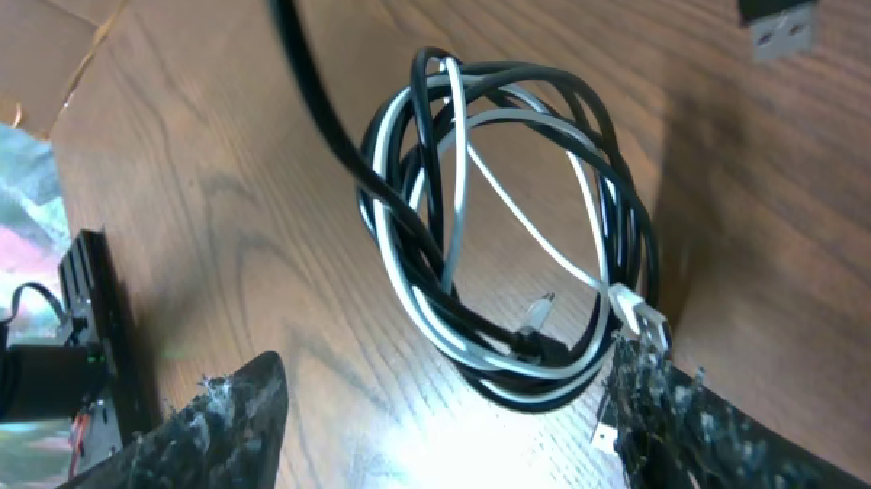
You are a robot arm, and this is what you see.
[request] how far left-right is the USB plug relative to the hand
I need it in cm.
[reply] 15.5 cm to the right
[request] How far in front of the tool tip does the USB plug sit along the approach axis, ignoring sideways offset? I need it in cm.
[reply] 16.5 cm
